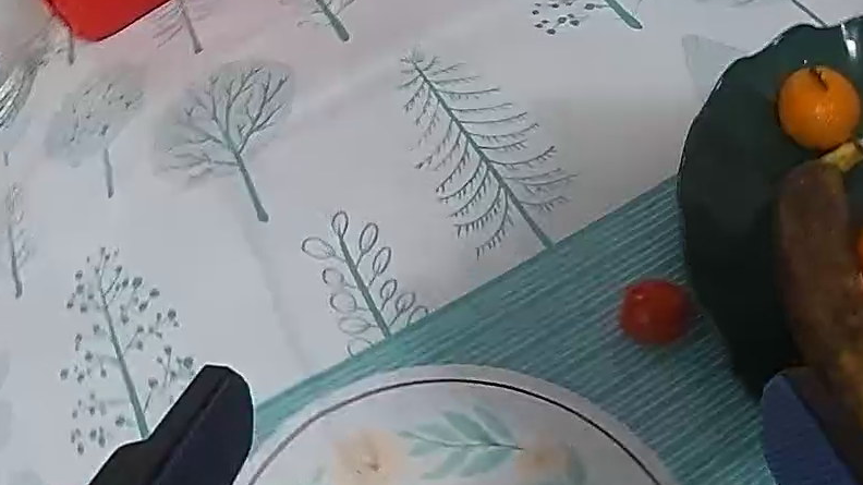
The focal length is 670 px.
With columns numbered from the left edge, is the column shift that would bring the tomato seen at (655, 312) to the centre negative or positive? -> negative
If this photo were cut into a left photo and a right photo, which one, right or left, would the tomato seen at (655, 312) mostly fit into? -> right
